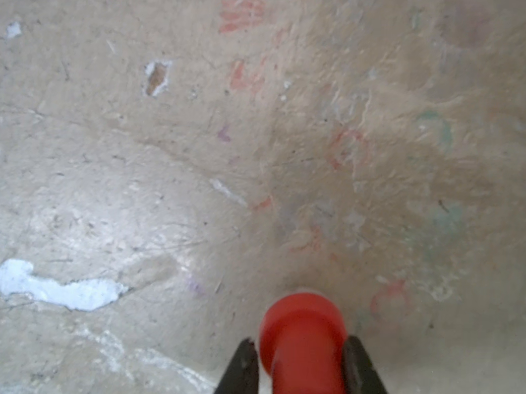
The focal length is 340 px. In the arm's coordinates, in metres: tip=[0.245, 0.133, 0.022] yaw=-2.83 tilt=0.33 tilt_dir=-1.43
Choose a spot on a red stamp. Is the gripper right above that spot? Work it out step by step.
Red stamp: pixel (302, 365)
Spot straight below the gripper: (299, 357)
Error right in the picture ≈ -0.001 m
Error up in the picture ≈ 0.008 m, after correcting for the viewing angle (in raw pixels, the point is below the landing spot)
Picture right, in the arm's axes = (cos(yaw), sin(yaw)) = (cos(-2.83), sin(-2.83)) = (-0.952, -0.307)
Picture up, in the arm's axes = (-sin(yaw), cos(yaw)) = (0.307, -0.952)
Move = error right × picture right + error up × picture up = -0.001 × (-0.952, -0.307) + 0.008 × (0.307, -0.952) = (0.003, -0.007) m
New position = tip + move = (0.245, 0.133) + (0.003, -0.007) = (0.248, 0.126) m
Length of the move = √(0.003² + (-0.007)²) = 0.008 m
Lined up (within 0.02 m)? 0.008 < 0.02, so yes
